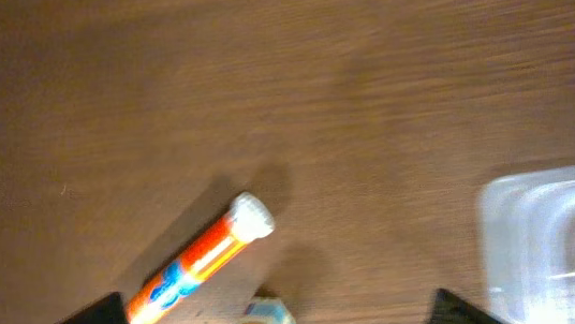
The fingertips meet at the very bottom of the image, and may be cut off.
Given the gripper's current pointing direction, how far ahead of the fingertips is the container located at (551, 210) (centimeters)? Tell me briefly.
Still 12.7 cm.
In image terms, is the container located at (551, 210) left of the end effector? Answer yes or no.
No.
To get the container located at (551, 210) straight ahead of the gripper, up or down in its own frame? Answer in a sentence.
The gripper should go down.
